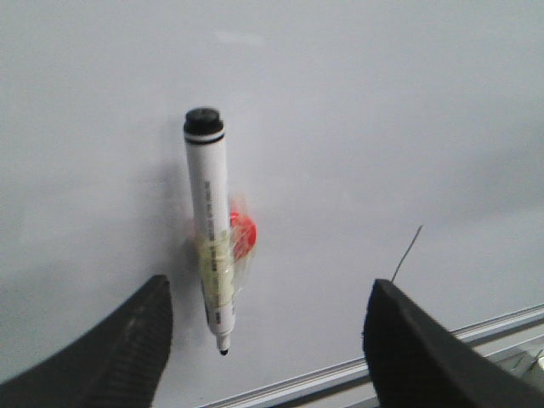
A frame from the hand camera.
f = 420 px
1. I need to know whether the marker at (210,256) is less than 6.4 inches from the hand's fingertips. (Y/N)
Y
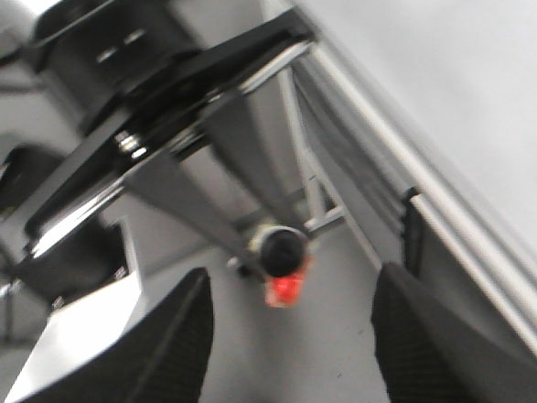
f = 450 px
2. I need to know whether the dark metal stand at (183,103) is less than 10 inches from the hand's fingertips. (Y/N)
Y
